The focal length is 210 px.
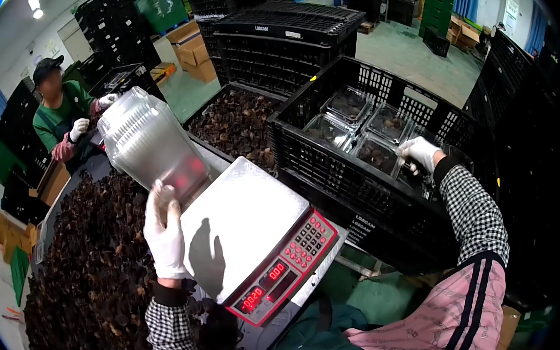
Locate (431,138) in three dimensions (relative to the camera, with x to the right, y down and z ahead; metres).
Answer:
(0.511, -0.121, 0.553)

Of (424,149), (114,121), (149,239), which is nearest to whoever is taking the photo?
(149,239)

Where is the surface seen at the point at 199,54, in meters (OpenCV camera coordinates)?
(-0.836, -1.283, 1.809)

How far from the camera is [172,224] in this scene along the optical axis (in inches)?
11.30

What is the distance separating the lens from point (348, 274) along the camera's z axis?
1046 millimetres

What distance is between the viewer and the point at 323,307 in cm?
44.4

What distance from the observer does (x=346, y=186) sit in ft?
1.537

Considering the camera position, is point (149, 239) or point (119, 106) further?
point (119, 106)

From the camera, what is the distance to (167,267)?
0.862 feet

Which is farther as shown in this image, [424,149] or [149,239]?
[424,149]

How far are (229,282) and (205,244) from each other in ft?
0.330

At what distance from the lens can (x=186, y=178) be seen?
547mm

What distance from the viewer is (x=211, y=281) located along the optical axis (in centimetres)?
36.7

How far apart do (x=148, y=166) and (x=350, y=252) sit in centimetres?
130.2

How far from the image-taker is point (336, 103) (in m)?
0.631

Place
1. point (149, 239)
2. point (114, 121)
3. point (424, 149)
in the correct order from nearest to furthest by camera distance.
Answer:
point (149, 239), point (424, 149), point (114, 121)

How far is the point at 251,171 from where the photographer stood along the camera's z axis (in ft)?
1.630

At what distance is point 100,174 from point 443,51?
3879mm

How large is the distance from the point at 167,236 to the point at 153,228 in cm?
2.7

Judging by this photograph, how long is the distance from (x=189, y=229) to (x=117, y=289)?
324 millimetres

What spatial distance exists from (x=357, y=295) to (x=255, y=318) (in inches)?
35.34

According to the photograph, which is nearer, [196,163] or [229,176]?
[229,176]

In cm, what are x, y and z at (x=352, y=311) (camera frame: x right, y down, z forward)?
(18.3, 33.7, 40.9)
